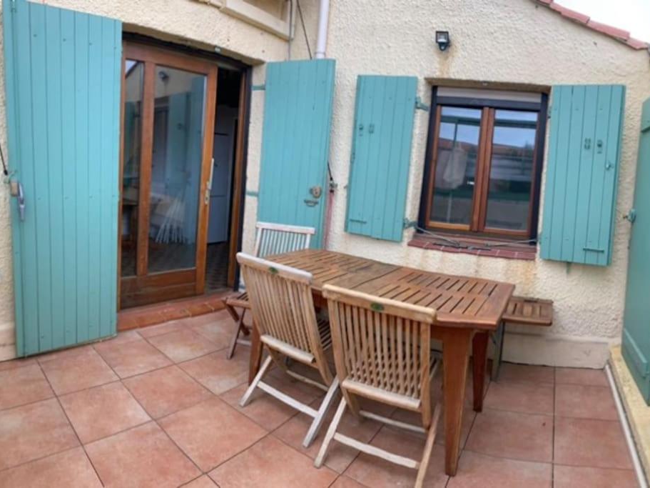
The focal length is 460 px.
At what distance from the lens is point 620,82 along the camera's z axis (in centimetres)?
319

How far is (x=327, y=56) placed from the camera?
4.05 metres

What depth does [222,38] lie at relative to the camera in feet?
12.6

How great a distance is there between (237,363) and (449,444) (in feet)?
5.34

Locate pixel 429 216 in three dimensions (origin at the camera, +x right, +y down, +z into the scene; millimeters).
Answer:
(900, -232, 3917)

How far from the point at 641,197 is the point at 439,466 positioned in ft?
7.12

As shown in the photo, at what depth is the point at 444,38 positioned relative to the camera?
3.48 meters

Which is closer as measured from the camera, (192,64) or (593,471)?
(593,471)

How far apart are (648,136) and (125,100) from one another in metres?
3.75

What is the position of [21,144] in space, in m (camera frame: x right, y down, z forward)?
(-1.84, -0.60, 2.86)

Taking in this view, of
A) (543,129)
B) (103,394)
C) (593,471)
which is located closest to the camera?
(593,471)

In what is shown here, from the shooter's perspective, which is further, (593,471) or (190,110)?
(190,110)

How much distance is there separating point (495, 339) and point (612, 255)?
1.03m

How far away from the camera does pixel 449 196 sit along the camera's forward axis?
12.6 feet

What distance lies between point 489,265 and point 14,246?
323 cm

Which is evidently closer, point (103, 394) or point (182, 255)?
point (103, 394)

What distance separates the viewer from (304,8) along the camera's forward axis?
4259 mm

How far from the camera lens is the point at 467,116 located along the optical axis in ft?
12.3

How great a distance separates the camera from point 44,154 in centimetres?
296

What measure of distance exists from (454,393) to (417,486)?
43 centimetres

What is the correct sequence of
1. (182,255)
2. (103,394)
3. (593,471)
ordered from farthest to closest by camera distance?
1. (182,255)
2. (103,394)
3. (593,471)

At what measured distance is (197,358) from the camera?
128 inches

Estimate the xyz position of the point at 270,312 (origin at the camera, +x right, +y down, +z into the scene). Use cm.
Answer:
(-29, 37, 249)
